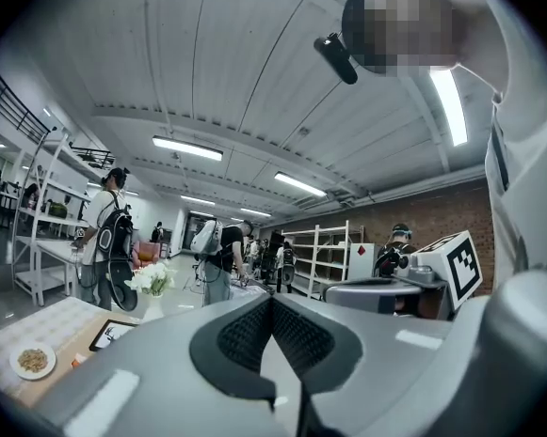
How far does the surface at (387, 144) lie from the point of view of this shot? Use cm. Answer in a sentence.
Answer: From the lens, the surface at (387, 144) is about 167.4 centimeters away.
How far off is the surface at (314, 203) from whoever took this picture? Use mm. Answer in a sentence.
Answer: Measured from the camera, the surface at (314, 203) is 3979 millimeters away.
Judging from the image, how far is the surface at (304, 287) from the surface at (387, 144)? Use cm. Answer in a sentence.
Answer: The surface at (387, 144) lies at a distance from the surface at (304, 287) of about 383.7 centimeters.
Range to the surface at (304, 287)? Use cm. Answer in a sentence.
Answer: The estimated depth of the surface at (304, 287) from the camera is 378.7 centimeters.
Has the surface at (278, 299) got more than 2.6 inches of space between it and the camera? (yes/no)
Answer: yes
